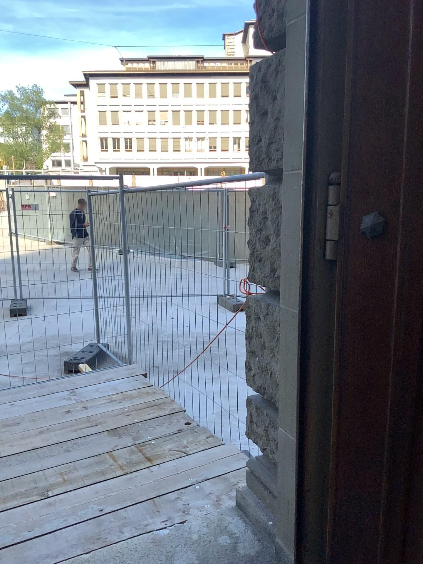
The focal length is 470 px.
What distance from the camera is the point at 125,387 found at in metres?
3.94

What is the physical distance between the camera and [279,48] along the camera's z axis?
1748 millimetres

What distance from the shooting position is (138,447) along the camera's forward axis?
2.98 m

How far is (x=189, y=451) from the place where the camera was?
2941 mm

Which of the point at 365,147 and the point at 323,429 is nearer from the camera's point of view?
the point at 365,147

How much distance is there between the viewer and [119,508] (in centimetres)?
239

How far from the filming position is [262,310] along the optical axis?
2076mm

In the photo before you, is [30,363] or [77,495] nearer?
[77,495]

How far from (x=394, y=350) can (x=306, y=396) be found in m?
0.32

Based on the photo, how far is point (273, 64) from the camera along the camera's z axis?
1819 millimetres

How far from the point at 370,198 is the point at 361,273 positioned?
0.62ft

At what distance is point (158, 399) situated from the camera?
3.64 meters

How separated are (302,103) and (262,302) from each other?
3.15 ft

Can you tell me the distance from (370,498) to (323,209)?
791 mm

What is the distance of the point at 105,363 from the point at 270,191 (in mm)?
3201

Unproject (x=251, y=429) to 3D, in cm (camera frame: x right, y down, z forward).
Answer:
(19, 73, 223)

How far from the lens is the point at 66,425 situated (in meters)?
3.26

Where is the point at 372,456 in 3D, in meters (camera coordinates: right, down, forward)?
(0.43, 0.48, 1.25)

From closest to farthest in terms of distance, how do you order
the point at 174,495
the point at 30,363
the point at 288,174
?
the point at 288,174, the point at 174,495, the point at 30,363

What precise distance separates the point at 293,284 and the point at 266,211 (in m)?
0.45

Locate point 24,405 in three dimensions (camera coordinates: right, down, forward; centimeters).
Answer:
(-142, 99, 358)

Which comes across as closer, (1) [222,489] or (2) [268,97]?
(2) [268,97]

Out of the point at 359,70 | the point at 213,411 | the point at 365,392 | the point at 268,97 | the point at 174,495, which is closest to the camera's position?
the point at 359,70
